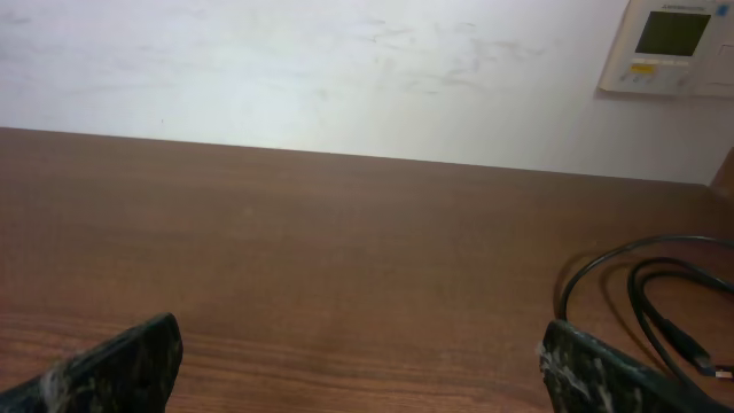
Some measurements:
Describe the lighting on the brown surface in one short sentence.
The brown surface is rather dimly lit, with soft shadows near the cord.
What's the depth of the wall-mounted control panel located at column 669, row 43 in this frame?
20.3 inches
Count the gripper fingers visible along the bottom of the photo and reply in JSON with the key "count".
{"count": 2}
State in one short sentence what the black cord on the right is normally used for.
It is normally used to carry power or data between devices.
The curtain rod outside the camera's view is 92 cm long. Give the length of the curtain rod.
92 cm
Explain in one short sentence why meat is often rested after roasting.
Resting helps the meat keep more of its juices when it is cut.
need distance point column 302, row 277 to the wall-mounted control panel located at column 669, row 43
23.2 inches
